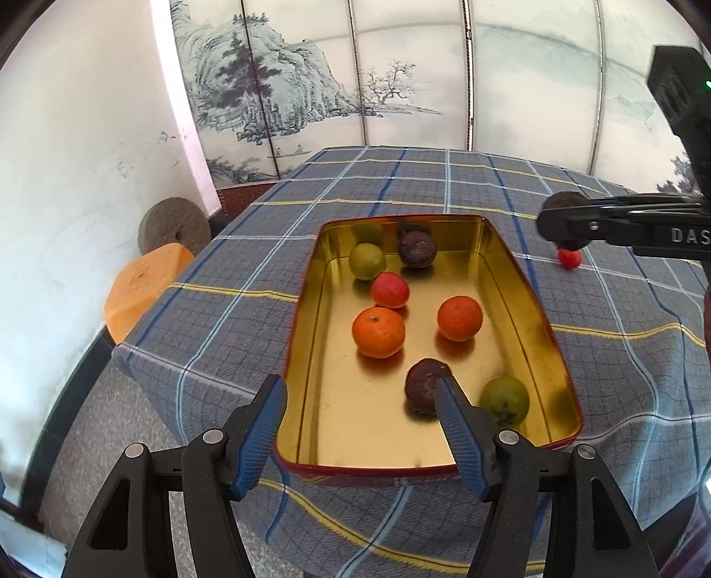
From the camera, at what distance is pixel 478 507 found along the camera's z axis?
136mm

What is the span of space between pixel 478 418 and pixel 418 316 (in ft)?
0.568

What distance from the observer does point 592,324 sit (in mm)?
213

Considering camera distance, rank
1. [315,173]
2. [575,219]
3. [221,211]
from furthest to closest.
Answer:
[221,211] → [315,173] → [575,219]

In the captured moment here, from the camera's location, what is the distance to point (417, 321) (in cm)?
24.7

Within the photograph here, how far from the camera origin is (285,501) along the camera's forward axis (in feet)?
0.644

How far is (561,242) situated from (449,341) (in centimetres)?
12.3

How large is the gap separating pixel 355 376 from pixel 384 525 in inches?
4.74

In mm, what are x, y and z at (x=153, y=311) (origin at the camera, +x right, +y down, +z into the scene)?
(-259, 25, 301)

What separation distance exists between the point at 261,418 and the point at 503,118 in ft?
3.562

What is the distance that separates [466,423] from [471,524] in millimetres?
128

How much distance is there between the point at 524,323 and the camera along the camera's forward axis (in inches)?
8.00

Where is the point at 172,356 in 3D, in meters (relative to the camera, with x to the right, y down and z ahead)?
(-0.189, 0.066, 0.245)

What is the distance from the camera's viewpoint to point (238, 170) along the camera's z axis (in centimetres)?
146.1

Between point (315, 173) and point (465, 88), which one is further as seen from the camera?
point (465, 88)

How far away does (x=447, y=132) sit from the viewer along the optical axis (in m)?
0.917

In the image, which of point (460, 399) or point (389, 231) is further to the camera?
point (389, 231)

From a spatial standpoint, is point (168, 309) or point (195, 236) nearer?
point (168, 309)

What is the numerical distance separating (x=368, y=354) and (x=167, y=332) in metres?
0.232

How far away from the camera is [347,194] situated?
46.3cm

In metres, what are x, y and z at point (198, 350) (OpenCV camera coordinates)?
(-0.155, 0.058, 0.249)

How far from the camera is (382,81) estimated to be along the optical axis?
0.936 metres

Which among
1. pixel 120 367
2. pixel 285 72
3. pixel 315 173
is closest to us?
pixel 120 367
